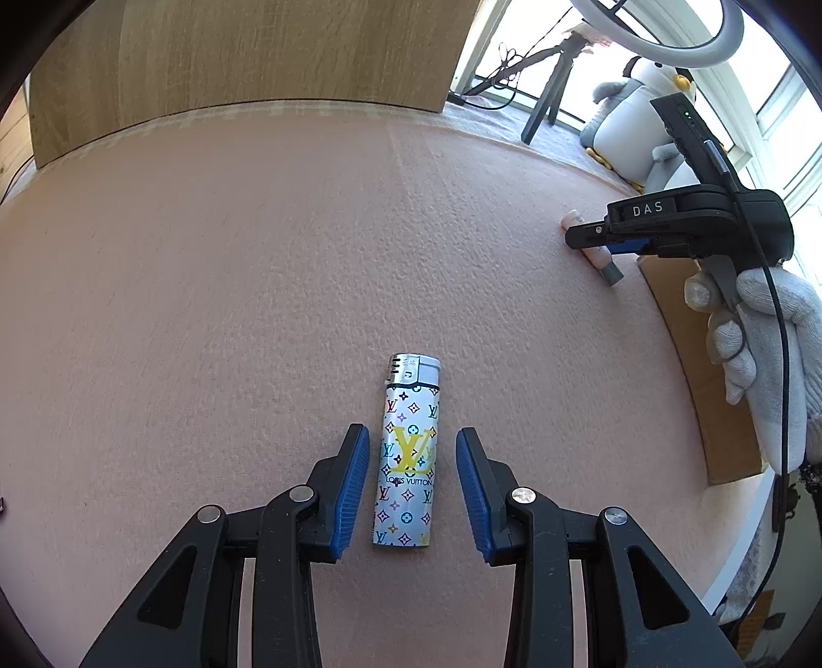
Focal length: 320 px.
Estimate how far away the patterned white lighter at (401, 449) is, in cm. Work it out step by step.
Actual size ≈ 2.2 cm
Edges: (380, 448), (436, 452)
Size in the image = √((436 − 380)² + (452 − 448)²) = 56 px
Distance from the camera = focal length × actual size ÷ size in the image = 320 × 2.2 ÷ 56 = 12.6 cm
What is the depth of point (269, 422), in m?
0.119
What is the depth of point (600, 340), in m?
0.196
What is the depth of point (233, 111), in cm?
20.8
